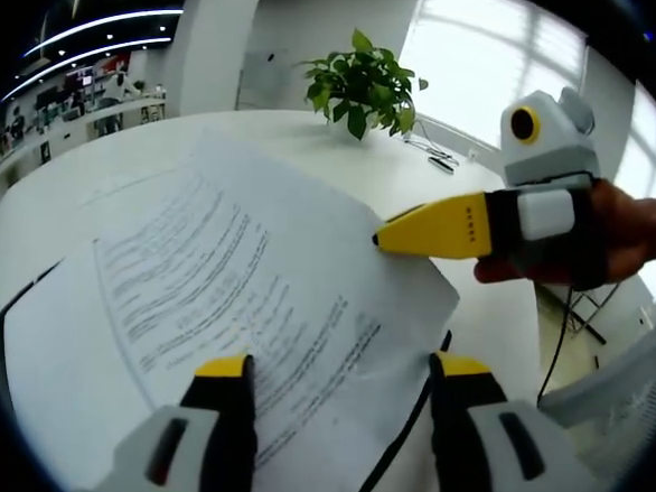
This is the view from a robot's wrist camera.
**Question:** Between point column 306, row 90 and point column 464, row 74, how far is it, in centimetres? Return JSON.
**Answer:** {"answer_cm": 175.5}

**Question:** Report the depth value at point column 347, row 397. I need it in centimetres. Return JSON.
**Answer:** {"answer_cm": 11.5}

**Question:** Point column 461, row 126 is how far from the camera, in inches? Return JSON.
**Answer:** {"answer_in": 68.5}

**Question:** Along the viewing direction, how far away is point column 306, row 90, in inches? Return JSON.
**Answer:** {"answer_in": 92.3}

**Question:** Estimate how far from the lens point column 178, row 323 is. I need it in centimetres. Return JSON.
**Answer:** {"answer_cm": 12.8}

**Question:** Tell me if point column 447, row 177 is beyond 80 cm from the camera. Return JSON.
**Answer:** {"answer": false}

